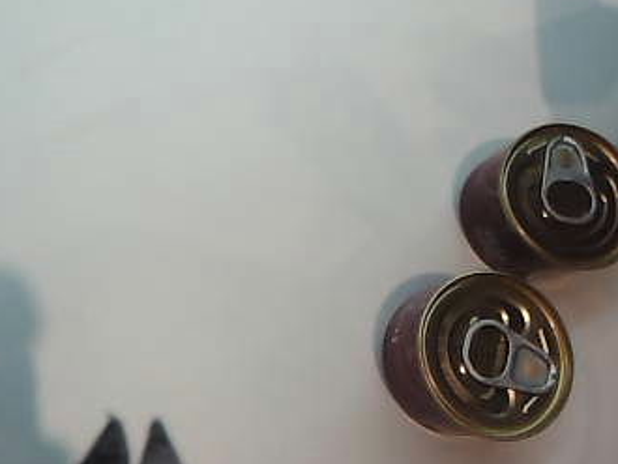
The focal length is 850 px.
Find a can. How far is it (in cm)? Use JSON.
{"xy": [476, 360], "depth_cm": 28.0}
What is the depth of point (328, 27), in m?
0.35
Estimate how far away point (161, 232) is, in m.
0.31
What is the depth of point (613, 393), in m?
0.32
